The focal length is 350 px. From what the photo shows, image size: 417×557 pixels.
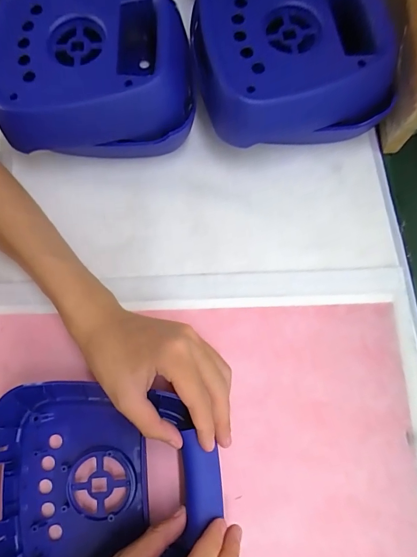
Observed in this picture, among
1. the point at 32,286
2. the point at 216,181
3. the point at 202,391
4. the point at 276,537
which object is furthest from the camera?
the point at 216,181

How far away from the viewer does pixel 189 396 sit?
0.787ft

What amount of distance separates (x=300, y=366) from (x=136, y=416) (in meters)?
0.158

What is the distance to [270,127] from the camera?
35.1cm

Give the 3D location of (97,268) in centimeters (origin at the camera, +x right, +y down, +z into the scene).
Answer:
(-10.7, -0.8, 33.3)

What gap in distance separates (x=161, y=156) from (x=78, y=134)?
8.5 centimetres

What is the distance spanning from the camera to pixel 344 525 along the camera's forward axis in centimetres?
28.6

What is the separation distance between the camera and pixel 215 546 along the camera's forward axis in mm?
222

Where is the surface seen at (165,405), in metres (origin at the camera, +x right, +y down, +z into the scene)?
(-0.034, 0.099, 0.262)

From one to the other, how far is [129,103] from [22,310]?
0.685 feet

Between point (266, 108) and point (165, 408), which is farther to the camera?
point (266, 108)

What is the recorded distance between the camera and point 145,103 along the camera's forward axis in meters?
0.330

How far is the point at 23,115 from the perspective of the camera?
0.301 metres

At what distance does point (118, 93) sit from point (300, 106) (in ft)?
0.517

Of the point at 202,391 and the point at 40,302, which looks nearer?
the point at 202,391

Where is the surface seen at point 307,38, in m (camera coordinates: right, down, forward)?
(0.089, -0.218, 0.364)

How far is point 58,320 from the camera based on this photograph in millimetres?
315

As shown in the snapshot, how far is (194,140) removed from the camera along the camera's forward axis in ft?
1.220

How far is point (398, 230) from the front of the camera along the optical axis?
1.252 feet

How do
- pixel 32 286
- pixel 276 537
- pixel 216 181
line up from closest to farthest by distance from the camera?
pixel 276 537 → pixel 32 286 → pixel 216 181

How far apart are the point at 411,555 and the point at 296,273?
253 mm

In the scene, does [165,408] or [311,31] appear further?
[311,31]

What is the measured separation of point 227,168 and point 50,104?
16.5 centimetres
